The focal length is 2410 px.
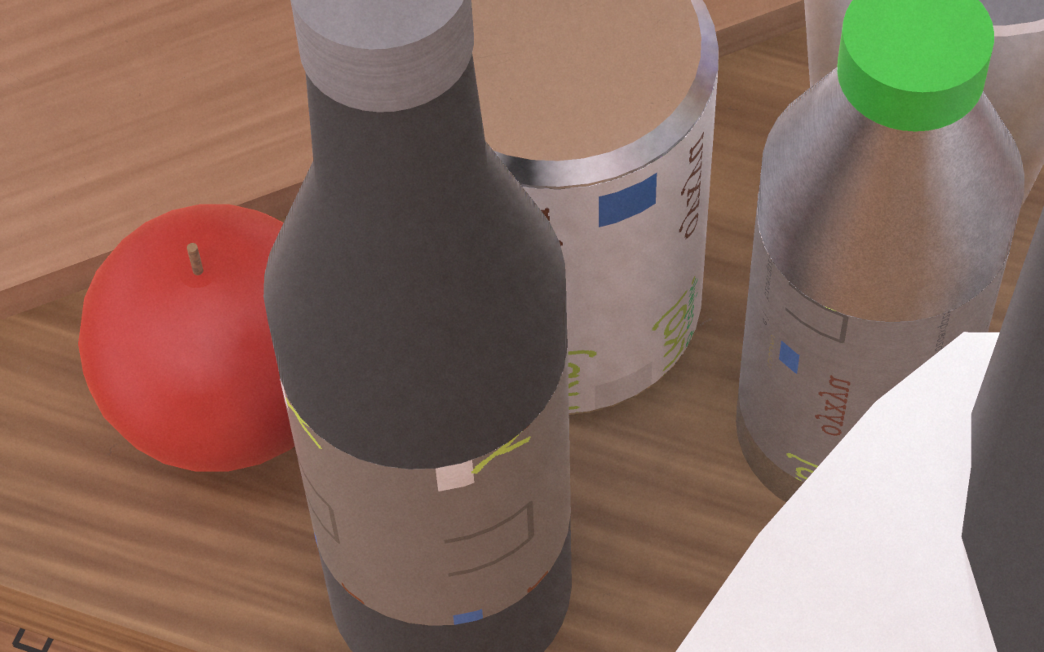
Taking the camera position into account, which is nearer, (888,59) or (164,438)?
(888,59)

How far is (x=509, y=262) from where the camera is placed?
452 mm

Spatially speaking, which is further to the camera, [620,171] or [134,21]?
[134,21]

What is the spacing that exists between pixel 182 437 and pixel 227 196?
9.1 centimetres

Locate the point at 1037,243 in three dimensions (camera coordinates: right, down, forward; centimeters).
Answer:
(4.9, -0.8, 23.0)

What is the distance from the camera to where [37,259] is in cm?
63.3

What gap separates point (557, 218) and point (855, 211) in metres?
0.072

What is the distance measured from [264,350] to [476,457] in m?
0.103

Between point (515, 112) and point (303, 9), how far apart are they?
0.142 meters

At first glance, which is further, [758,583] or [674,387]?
[674,387]

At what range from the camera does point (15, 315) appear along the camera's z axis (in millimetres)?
639

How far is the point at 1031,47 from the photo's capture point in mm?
550

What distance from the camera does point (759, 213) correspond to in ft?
1.739

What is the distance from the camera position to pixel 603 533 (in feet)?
1.970

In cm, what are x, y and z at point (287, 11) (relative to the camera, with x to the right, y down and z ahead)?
(-6.6, -8.8, 67.4)

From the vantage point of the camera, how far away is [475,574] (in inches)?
20.68

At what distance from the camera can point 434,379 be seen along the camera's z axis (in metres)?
0.457

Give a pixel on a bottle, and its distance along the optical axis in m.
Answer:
(422, 344), 0.451 m
